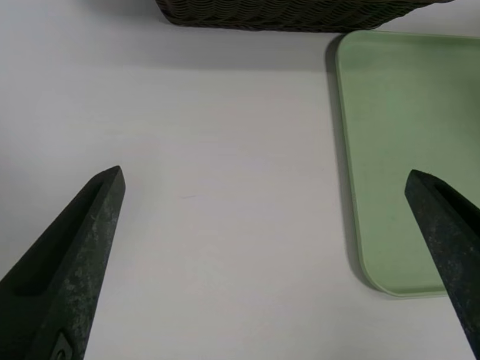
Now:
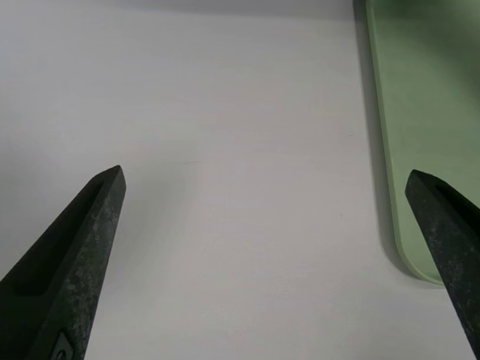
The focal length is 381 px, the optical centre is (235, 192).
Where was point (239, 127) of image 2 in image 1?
[226, 167]
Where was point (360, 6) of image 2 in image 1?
[330, 61]
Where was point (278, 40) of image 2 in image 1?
[260, 91]
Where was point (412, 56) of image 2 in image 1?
[376, 102]
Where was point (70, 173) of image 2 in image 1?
hidden
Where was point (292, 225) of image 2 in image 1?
[271, 251]
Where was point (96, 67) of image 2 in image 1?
[105, 118]
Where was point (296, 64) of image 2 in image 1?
[275, 111]
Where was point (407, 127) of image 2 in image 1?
[372, 165]
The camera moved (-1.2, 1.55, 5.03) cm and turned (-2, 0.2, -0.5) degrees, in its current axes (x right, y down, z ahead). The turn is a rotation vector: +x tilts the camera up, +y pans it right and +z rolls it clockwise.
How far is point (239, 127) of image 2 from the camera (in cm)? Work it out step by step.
Match in image 1: (226, 167)
Lens distortion: small
Without the rotation = (226, 167) rotated by (2, -0.2, 0.5) degrees = (225, 154)
Parallax in y = 154 - 127 = 27 px
Pixels from centre = 154 - 192 = -38 px
Depth = (focal length × move down - pixels from centre × move ahead) / parallax = (381 × 1.55 - (-38) × 5.03) / 27 = (590.55 - (-191.14)) / 27 = 781.69 / 27 = 29.0 cm
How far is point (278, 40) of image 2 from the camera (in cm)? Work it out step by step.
Match in image 1: (260, 91)
Lens distortion: small
Without the rotation = (260, 91) rotated by (2, -0.2, 0.5) degrees = (260, 77)
Parallax in y = 77 - 40 = 37 px
Pixels from centre = 77 - 192 = -115 px
Depth = (focal length × move down - pixels from centre × move ahead) / parallax = (381 × 1.55 - (-115) × 5.03) / 37 = (590.55 - (-578.45)) / 37 = 1169 / 37 = 31.6 cm
